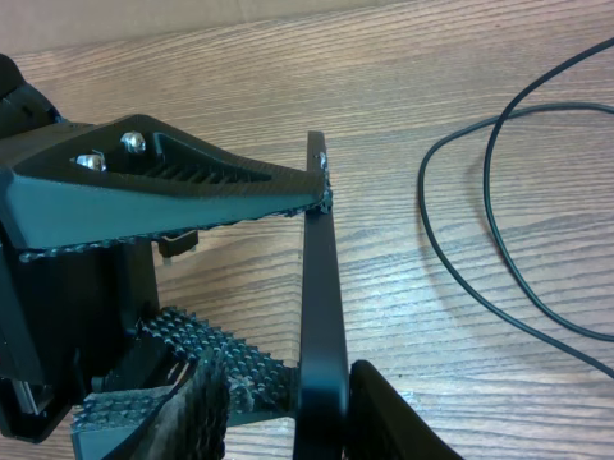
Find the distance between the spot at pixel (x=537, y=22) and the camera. 40.9cm
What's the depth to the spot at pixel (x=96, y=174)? 10.2cm
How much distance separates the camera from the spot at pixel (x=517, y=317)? 31.6cm
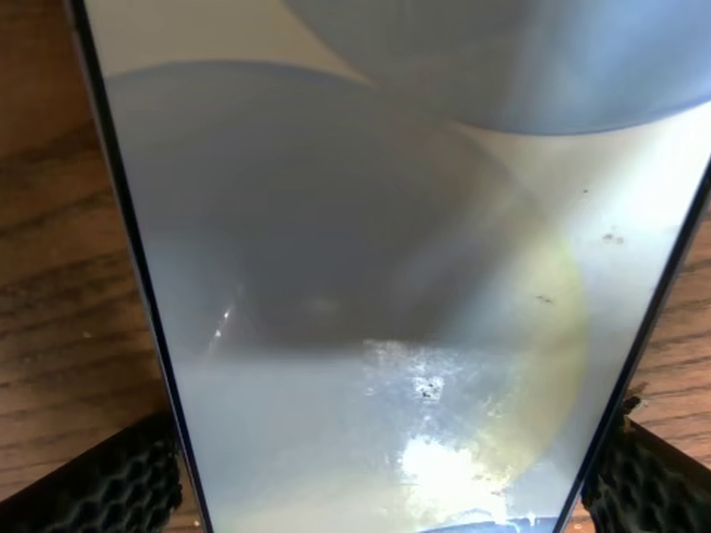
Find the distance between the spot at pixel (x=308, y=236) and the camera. 6.5cm
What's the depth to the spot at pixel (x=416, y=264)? 6.9cm
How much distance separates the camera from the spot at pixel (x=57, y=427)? 9.7cm
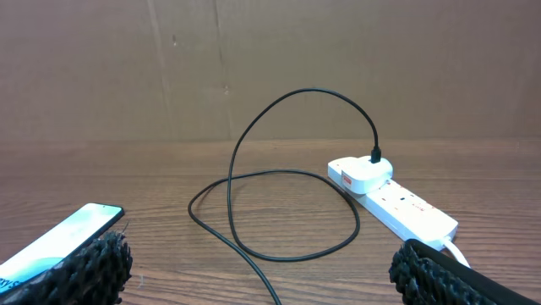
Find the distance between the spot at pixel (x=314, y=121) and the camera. 61.4cm
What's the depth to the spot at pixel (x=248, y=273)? 30.8cm
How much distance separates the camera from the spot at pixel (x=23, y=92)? 67.6cm
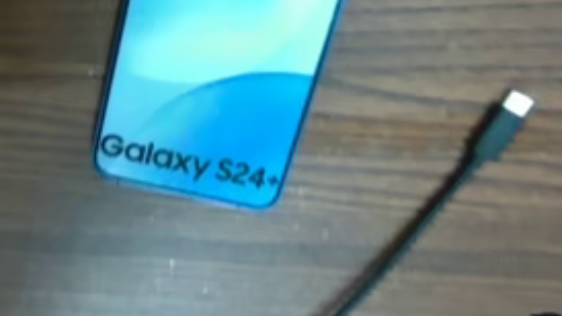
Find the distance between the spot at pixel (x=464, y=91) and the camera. 27.1cm
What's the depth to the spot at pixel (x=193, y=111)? 24.8cm
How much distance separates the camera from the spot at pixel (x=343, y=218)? 28.4cm
